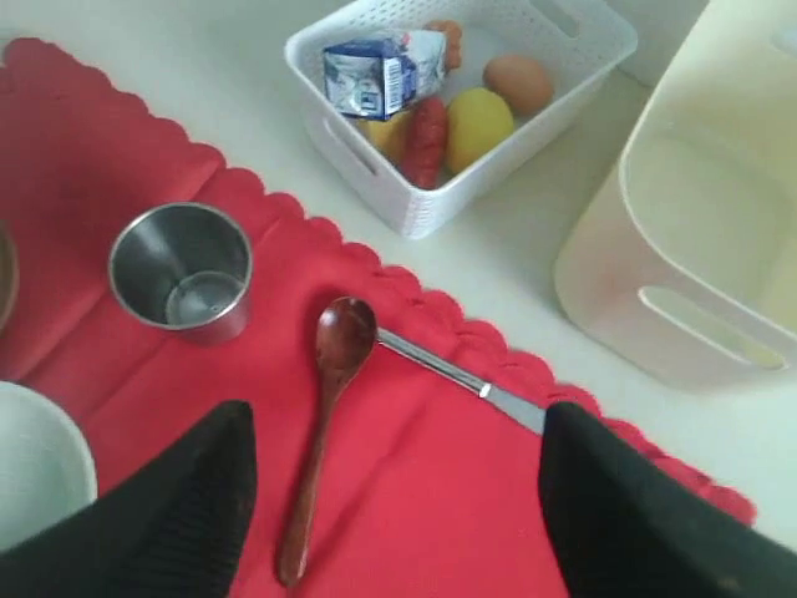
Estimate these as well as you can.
Prompt: Sweeping across the image from its right edge, which of the dark wooden spoon at pixel (346, 323) or the brown egg at pixel (516, 77) would the gripper draw level with first?
A. the dark wooden spoon B. the brown egg
Response: B

Prompt: Would a robot that believes the brown egg at pixel (516, 77) is further right than the dark wooden spoon at pixel (346, 323) in this view be mistaken?
A. no B. yes
Response: A

